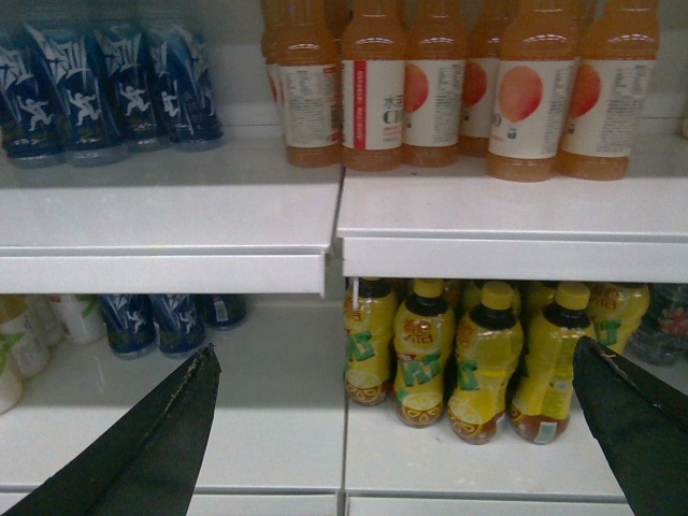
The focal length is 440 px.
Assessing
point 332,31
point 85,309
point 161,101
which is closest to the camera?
point 332,31

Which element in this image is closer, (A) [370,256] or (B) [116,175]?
(A) [370,256]

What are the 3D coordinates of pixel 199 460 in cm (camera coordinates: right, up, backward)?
(-3.2, -4.1, -9.0)

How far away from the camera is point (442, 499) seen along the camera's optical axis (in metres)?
0.46

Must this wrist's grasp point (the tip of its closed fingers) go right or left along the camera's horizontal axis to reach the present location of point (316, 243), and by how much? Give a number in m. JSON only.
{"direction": "left", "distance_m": 0.035}

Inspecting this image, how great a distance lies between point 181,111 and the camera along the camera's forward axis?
1.753 feet

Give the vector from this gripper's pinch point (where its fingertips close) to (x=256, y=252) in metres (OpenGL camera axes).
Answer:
(-0.080, 0.034, -0.219)

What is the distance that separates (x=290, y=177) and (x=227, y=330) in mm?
358

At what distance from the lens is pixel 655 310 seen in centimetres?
59.7

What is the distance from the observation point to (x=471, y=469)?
1.596ft

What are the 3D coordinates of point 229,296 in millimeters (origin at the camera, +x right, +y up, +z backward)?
(-198, -46, -696)

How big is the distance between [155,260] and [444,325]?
287mm

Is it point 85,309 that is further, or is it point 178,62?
point 85,309

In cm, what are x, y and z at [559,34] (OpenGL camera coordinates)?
(17.3, 19.5, -35.9)

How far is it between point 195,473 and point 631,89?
0.44m

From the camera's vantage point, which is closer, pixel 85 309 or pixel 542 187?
pixel 542 187

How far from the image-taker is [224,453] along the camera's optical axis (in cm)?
51.4

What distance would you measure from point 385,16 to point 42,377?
667 millimetres

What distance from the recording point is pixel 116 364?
2.148 feet

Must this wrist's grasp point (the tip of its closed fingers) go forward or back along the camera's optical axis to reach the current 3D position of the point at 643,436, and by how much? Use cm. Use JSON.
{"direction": "back", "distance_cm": 2.0}

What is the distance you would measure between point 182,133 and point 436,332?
1.304 feet

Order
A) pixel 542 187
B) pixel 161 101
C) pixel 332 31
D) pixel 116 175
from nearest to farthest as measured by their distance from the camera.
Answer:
pixel 542 187, pixel 332 31, pixel 116 175, pixel 161 101

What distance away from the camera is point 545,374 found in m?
0.46

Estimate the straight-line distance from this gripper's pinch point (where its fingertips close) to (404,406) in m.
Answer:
0.45

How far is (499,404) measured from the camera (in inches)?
19.03

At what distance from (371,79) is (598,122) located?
0.21m

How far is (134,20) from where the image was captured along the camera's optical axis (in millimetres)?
504
